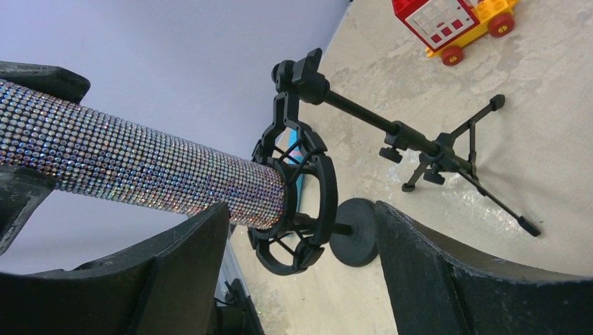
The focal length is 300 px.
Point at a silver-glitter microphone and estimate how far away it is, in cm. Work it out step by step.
Pixel: (112, 160)
Opposite edges: (123, 202), (147, 127)
Apparent size = sqrt((147 - 123)**2 + (202 - 127)**2) = 79 px
True size ~ 3.6 cm
Distance from the camera = focal length * true size / apparent size = 300 * 3.6 / 79 = 13.7 cm
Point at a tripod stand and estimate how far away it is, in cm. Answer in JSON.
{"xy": [297, 78], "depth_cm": 19.3}
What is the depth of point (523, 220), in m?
0.31
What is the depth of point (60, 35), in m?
0.53
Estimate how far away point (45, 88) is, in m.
0.12
